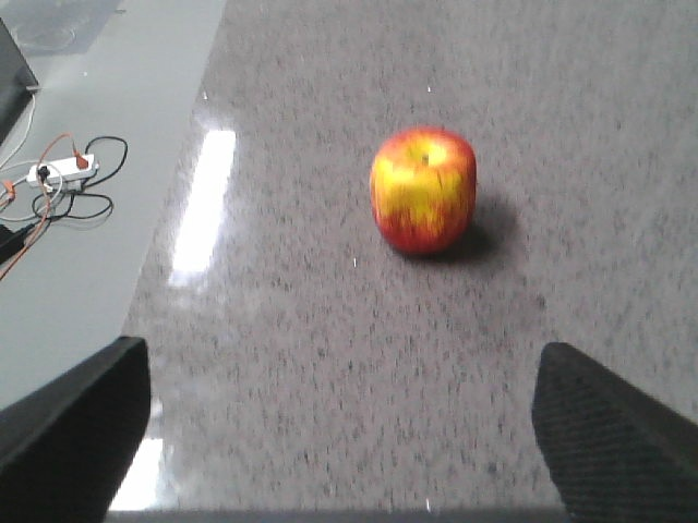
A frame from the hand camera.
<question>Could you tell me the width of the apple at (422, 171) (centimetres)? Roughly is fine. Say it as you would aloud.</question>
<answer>Six centimetres.</answer>
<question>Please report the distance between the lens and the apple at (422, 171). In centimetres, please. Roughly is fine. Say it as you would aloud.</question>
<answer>Thirty-one centimetres.</answer>
